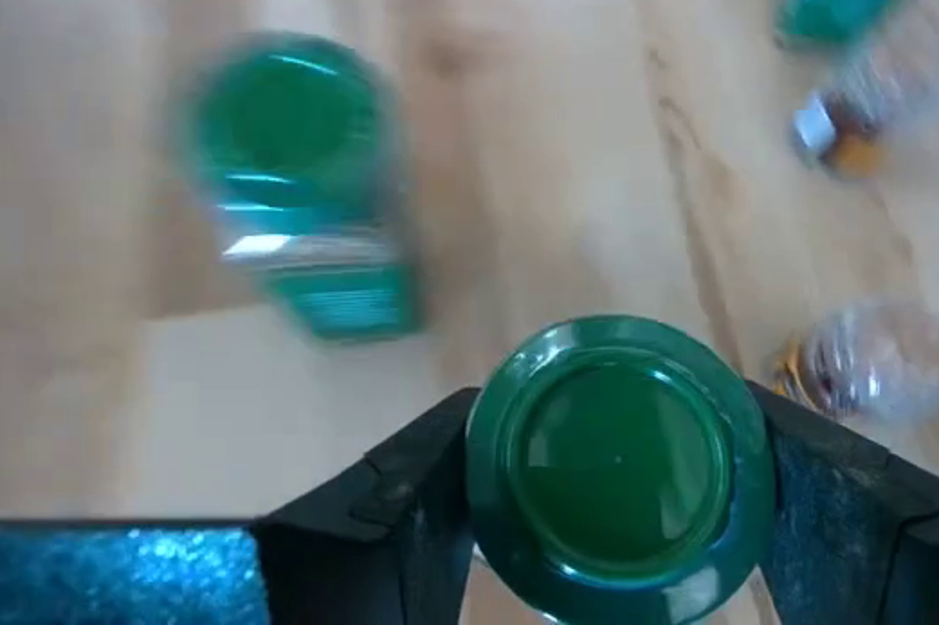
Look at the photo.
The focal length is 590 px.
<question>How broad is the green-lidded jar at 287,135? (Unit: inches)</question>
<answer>1.6 inches</answer>
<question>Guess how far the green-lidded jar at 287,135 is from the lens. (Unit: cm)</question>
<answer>12.4 centimeters</answer>
